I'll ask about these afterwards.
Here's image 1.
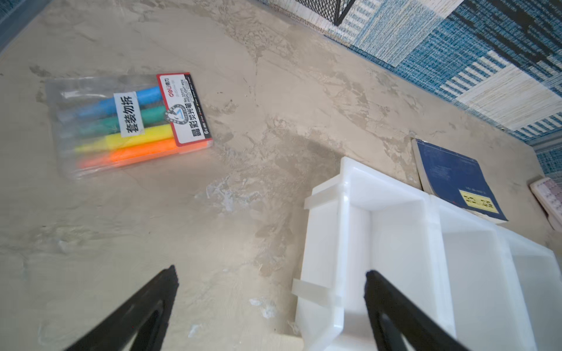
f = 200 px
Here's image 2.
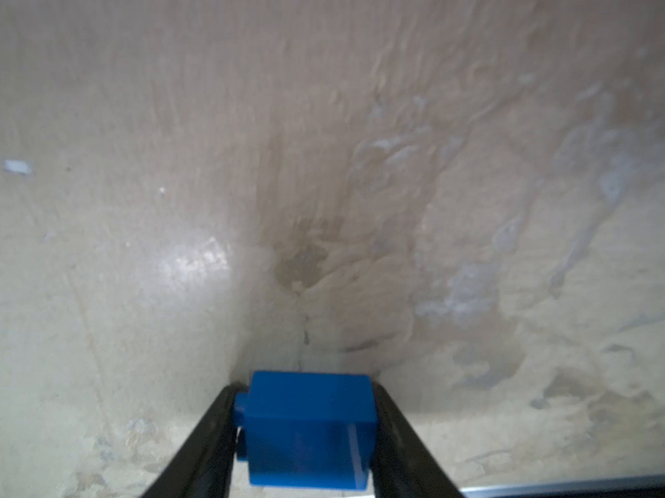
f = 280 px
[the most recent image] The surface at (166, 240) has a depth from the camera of 2.9 inches.
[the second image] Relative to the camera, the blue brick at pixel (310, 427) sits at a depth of 3.3 inches.
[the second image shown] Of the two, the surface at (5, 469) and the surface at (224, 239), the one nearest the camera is the surface at (224, 239).
